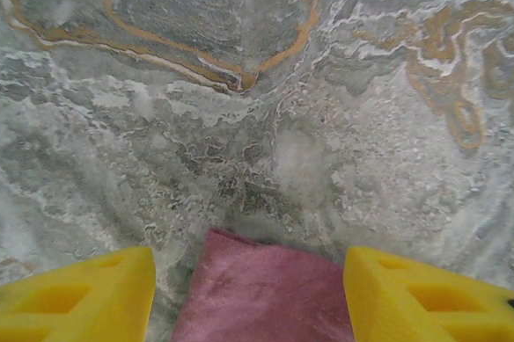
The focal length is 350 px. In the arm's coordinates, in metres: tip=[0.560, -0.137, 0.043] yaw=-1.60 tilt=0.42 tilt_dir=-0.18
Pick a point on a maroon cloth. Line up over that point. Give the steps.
Maroon cloth: pixel (256, 294)
Where the gripper would land: (247, 253)
Offset right in the picture ≈ 0.003 m
Offset up in the picture ≈ -0.017 m
Picture right, in the arm's axes = (cos(yaw), sin(yaw)) = (cos(-1.60), sin(-1.60)) = (-0.029, -1.000)
Picture up, in the arm's axes = (-sin(yaw), cos(yaw)) = (1.000, -0.029)
Move = offset right * picture right + offset up * picture up = 0.003 * (-0.029, -1.000) + (-0.017) * (1.000, -0.029) = (-0.017, -0.003) m
New position = tip + move = (0.560, -0.137) + (-0.017, -0.003) = (0.543, -0.140) m
Distance to move = sqrt((-0.017)^2 + (-0.003)^2) = 0.017 m
Lined up before the move (within 0.02 m)? 0.017 < 0.02, so yes
